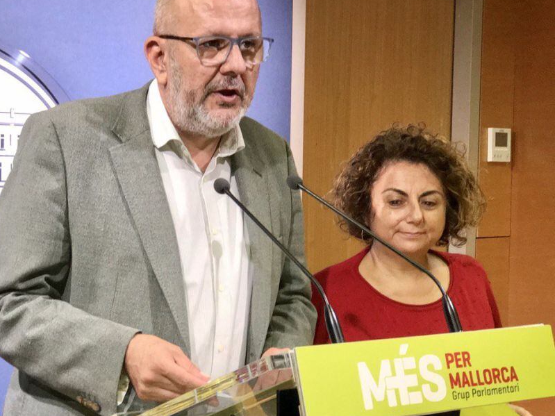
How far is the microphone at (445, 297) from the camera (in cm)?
105.9
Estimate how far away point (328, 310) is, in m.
0.995
